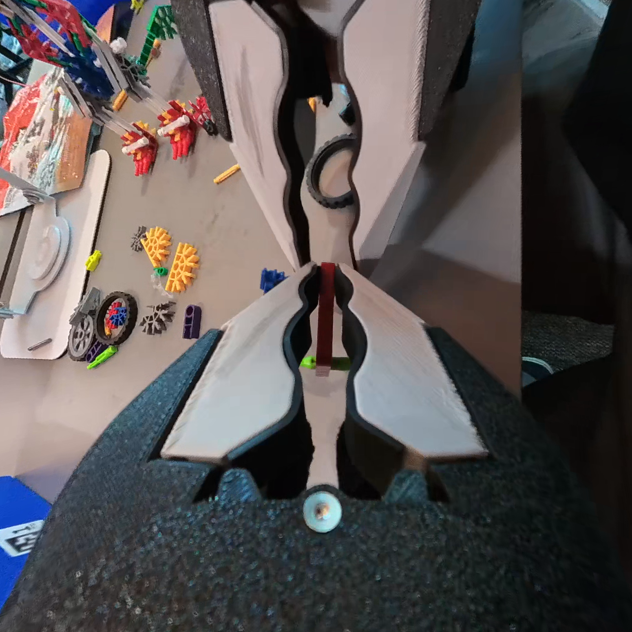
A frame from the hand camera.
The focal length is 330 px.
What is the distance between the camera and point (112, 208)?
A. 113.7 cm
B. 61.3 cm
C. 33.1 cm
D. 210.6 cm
C

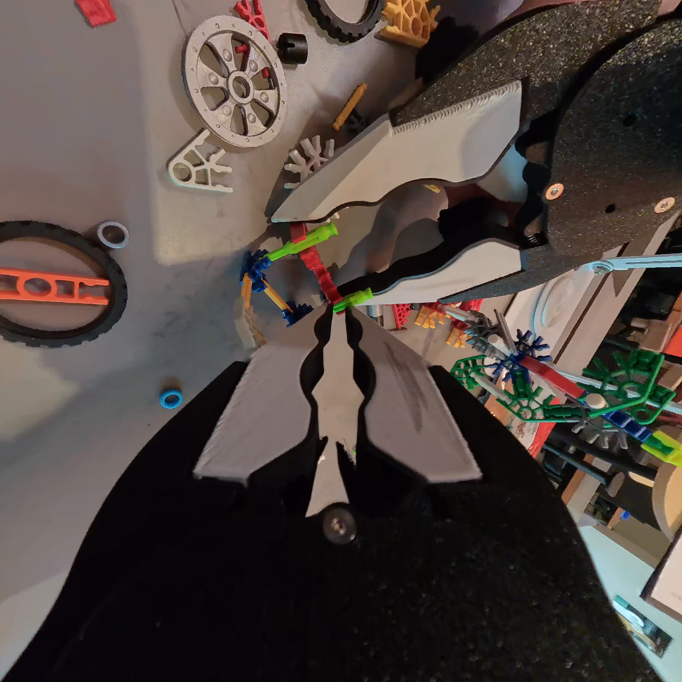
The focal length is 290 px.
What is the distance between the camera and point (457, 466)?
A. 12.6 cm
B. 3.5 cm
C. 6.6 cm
C

